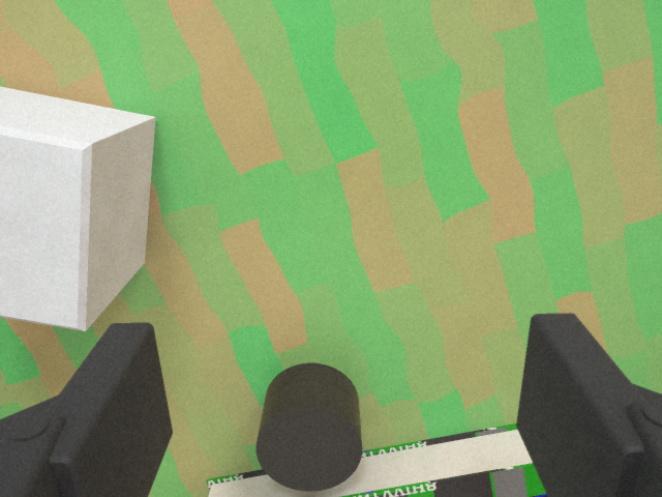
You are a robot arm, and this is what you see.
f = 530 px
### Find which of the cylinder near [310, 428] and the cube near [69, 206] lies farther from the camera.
The cylinder.

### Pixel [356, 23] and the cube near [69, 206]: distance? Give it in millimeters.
~88 mm.

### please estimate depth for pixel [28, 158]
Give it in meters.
~0.114 m.

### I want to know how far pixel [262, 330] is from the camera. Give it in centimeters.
~18.2 cm.

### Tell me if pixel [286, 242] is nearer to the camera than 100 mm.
No.

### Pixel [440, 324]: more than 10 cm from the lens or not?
Yes.

